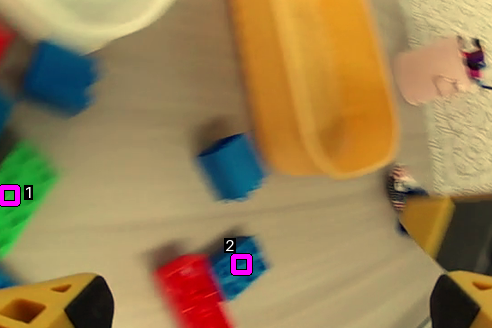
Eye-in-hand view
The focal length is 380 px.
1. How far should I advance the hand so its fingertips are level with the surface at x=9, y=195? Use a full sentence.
The forward offset of the surface at x=9, y=195 from the gripper's fingertips along the gripper's pointing direction is 2.9 inches.
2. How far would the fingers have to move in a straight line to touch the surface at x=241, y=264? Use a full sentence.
From the fingertips, the distance to the surface at x=241, y=264 comes to 7.4 inches.
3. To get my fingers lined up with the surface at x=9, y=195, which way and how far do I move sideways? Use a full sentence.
The horizontal offset in the image from the tool tip to the surface at x=9, y=195 is 5.4 inches left.
